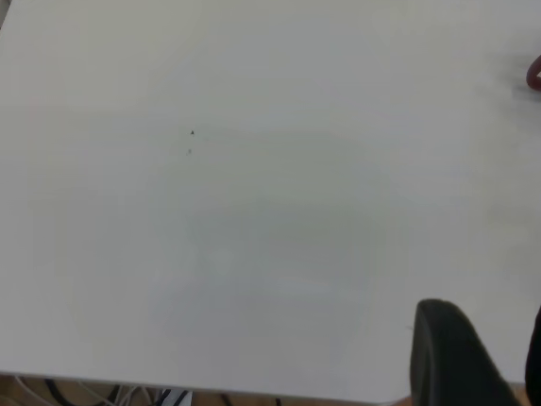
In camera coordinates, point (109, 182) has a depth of 53.8 cm.
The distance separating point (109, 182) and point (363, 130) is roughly 24.7 cm.
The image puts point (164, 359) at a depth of 46.4 cm.
